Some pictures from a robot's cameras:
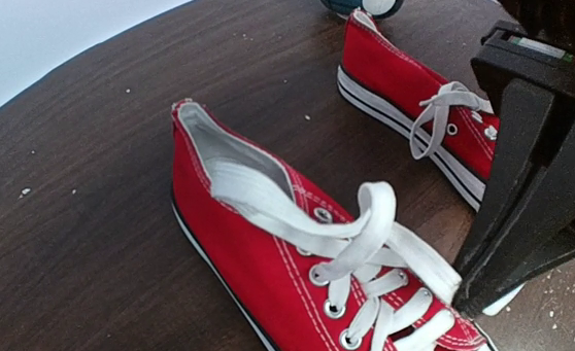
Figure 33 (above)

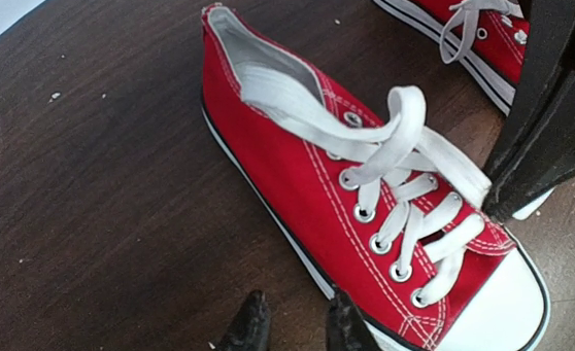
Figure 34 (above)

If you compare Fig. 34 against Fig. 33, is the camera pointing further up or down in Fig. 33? Up.
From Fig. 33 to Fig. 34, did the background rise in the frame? Yes.
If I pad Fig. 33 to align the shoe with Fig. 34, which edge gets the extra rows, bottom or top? Bottom.
